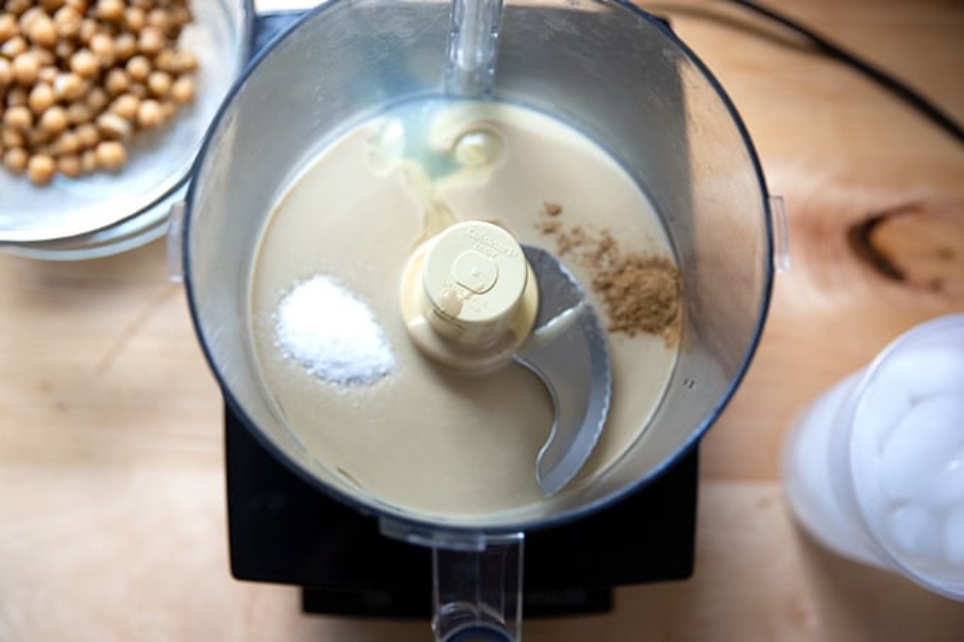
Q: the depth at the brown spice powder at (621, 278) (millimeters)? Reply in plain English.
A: The depth of the brown spice powder at (621, 278) is 607mm.
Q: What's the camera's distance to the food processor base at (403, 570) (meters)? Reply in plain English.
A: The range from the camera to the food processor base at (403, 570) is 0.591m.
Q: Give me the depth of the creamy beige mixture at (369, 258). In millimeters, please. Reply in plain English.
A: The depth of the creamy beige mixture at (369, 258) is 606mm.
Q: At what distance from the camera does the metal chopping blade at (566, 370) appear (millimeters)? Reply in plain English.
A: The metal chopping blade at (566, 370) appears at a camera distance of 594mm.
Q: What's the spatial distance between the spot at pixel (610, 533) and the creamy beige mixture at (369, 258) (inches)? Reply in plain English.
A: The segment joining the spot at pixel (610, 533) and the creamy beige mixture at (369, 258) has a length of 5.6in.
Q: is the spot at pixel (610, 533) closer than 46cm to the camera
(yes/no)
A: No.
